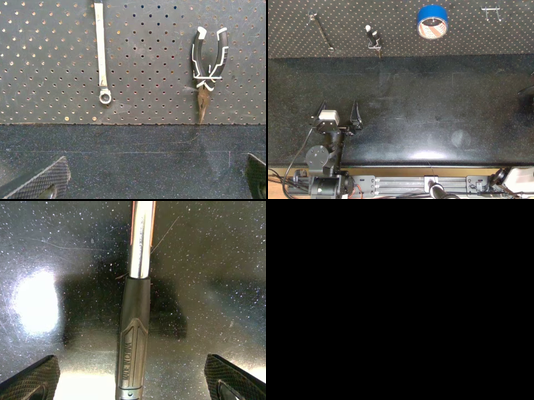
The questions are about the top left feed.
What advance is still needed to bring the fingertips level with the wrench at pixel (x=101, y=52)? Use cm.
roughly 22.6 centimeters
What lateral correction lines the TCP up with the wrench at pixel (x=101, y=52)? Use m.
left 0.099 meters
